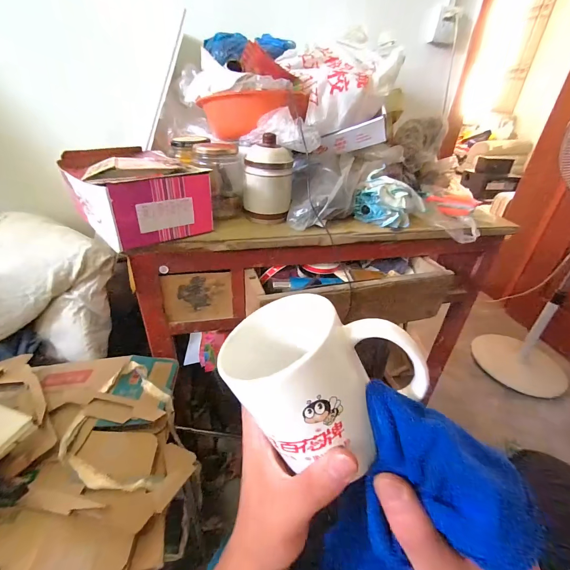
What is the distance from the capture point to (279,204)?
58.8cm

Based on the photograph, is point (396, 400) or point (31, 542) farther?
point (31, 542)

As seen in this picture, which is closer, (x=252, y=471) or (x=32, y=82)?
(x=252, y=471)

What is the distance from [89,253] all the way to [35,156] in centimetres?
59.0

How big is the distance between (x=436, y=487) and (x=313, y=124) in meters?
0.635

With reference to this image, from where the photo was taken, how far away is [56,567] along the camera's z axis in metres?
0.320

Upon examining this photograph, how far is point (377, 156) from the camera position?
0.676m

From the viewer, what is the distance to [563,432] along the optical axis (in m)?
1.293

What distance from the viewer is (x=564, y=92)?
1395 mm

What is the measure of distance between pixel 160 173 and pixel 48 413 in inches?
16.13

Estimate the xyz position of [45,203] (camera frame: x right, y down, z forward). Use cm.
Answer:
(-82.3, -28.0, 104.0)

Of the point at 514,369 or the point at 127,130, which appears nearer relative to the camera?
the point at 127,130

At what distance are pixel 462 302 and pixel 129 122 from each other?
1311 mm

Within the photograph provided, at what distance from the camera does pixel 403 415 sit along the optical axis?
0.572ft

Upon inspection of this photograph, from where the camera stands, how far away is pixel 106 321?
758 millimetres

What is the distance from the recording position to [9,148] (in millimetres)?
925

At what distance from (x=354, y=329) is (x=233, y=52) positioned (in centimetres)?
71.2

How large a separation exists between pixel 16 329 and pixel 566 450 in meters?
1.973

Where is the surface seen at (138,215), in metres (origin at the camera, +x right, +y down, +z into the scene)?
(-0.220, -0.104, 0.455)

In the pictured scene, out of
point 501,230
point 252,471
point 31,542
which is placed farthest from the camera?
point 501,230

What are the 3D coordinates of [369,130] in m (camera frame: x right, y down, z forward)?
(0.177, -0.324, 0.635)

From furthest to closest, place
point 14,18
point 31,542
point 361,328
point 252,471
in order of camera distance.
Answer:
point 14,18 > point 31,542 > point 252,471 > point 361,328

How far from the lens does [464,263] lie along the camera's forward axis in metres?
0.745
